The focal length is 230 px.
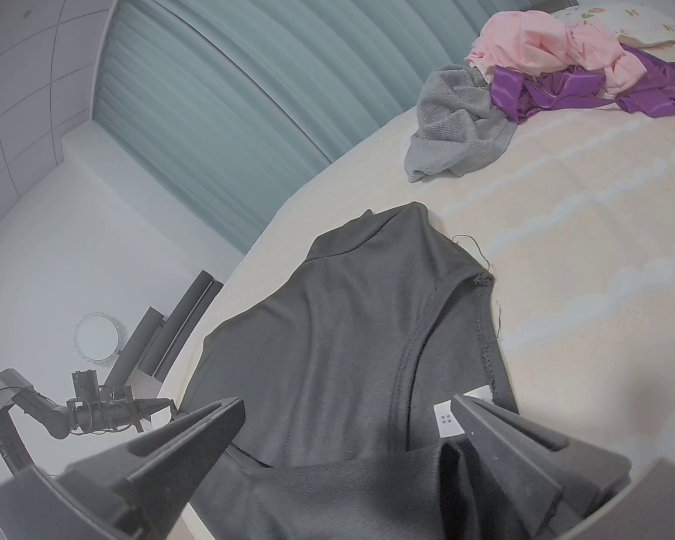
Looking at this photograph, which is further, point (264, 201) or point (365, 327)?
point (264, 201)

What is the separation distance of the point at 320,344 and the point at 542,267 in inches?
7.56

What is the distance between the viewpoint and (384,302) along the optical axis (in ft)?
0.624

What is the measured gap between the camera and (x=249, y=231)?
2.427 m

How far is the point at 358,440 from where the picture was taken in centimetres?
12.0

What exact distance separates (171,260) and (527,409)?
2.749m

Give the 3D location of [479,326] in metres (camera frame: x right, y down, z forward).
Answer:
(0.087, 0.033, 0.121)

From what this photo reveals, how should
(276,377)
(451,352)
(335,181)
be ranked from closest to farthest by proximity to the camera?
1. (451,352)
2. (276,377)
3. (335,181)

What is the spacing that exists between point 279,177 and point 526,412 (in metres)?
2.003

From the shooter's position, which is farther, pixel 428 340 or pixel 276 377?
pixel 276 377

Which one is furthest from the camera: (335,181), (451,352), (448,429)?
(335,181)

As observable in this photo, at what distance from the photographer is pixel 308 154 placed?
1.578 m

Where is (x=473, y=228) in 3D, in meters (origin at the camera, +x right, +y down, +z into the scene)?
(0.119, -0.038, 0.179)

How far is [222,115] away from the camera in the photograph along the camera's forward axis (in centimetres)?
149.4

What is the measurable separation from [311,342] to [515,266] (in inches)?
7.52

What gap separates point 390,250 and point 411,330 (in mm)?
99

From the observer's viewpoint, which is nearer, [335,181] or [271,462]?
[271,462]

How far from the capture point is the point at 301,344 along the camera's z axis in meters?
0.234

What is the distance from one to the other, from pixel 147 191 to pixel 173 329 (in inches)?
59.58

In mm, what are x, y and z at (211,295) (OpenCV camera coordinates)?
(-1357, 257, 2245)

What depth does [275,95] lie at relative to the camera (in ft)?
4.282

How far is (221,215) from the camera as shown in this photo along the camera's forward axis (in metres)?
2.345

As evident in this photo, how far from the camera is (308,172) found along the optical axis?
1.691m
